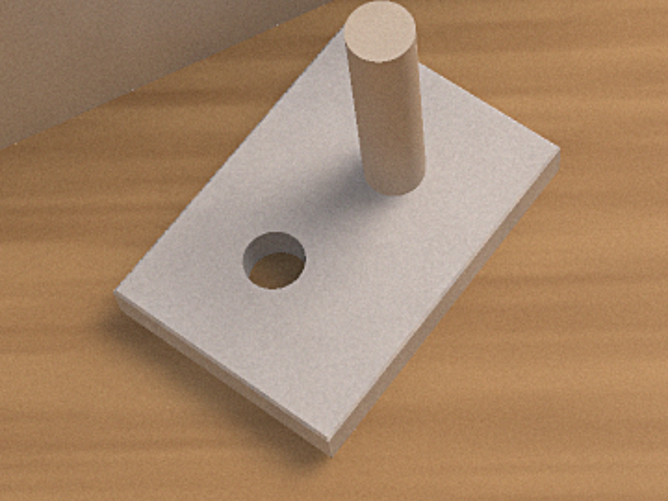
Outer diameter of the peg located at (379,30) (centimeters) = 1.1 centimetres
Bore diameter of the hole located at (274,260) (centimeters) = 1.1 centimetres
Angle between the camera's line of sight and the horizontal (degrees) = 64 deg
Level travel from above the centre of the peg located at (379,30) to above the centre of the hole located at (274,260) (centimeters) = 2.6 centimetres
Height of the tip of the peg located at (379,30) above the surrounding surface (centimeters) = 4.2 centimetres
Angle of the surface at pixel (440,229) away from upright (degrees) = 90 deg
